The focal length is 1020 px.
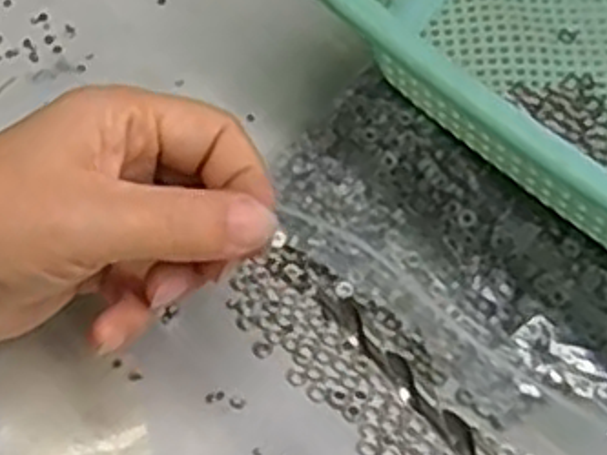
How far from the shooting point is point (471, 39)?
401mm

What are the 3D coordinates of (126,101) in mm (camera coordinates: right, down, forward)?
(-50, -36, 285)

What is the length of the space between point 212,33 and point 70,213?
0.594ft

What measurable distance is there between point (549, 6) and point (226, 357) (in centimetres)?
18.8

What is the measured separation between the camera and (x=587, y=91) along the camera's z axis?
0.40m

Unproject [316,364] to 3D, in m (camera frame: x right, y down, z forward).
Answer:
(0.003, 0.044, 0.341)

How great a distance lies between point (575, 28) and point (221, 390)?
0.640ft

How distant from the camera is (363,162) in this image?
0.38 metres

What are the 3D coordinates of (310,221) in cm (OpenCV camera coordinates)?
(0.2, -0.2, 36.3)

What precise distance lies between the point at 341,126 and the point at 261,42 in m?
0.06

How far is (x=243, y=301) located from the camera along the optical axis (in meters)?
0.35

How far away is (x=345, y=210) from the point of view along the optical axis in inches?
14.48

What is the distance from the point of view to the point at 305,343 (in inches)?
13.55

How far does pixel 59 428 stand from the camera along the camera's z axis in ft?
1.03

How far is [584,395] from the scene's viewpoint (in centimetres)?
33.9

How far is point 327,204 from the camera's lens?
367mm
